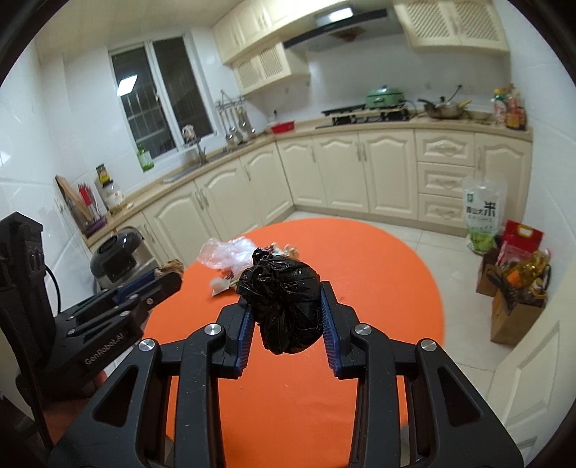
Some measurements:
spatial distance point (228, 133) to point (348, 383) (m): 2.43
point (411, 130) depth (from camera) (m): 1.13
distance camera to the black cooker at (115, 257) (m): 0.65
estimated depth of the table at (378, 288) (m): 0.34
